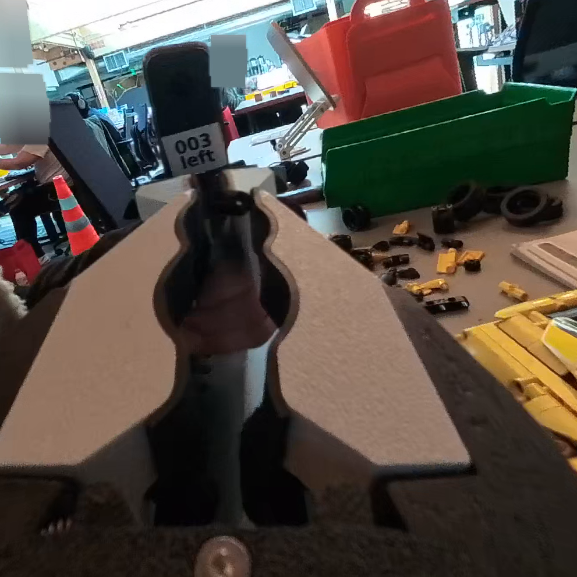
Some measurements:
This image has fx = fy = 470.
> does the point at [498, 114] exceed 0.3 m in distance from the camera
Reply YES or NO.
YES
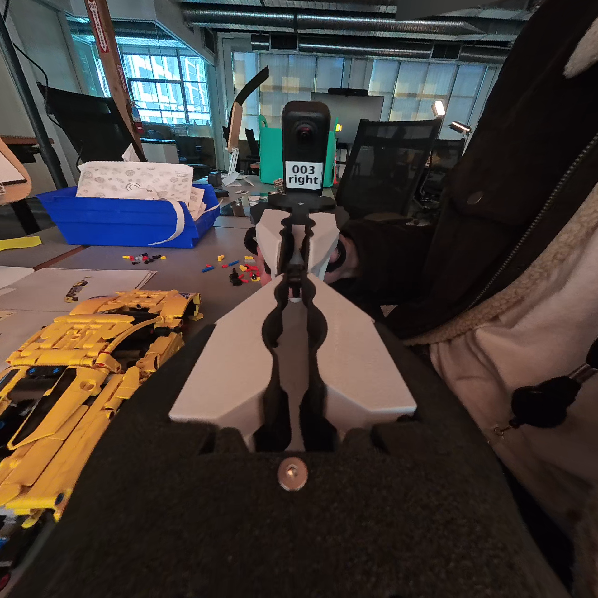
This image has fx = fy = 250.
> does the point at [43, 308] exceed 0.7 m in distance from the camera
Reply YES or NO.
NO
